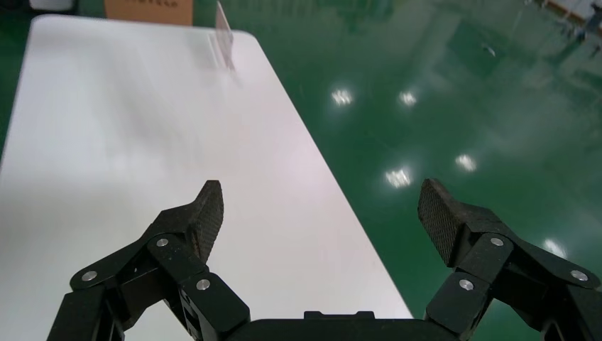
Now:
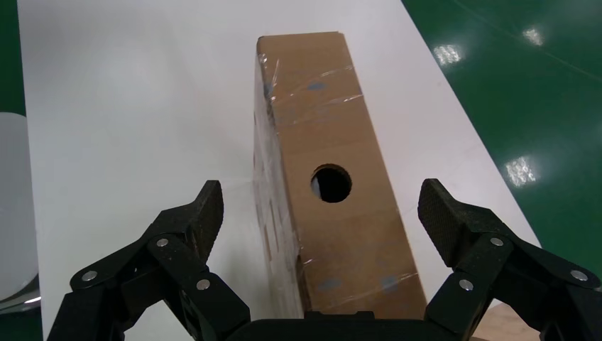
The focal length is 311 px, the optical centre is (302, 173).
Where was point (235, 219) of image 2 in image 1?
out of view
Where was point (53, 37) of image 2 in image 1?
[24, 229]
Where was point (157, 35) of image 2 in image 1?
[125, 225]
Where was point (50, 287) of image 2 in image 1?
out of view
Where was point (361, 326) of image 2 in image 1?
on the gripper
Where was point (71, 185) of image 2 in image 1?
out of view
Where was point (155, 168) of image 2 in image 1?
out of view
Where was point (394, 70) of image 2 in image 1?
[337, 256]
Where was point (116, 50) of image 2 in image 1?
[84, 241]
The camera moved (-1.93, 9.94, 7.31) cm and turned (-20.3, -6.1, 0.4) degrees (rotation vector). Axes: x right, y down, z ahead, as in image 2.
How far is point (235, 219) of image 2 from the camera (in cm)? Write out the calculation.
In image 1: out of view, so can't triangulate
Estimated depth ≈ 34.9 cm
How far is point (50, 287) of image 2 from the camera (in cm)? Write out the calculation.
In image 1: out of view, so can't triangulate
Estimated depth ≈ 30.9 cm
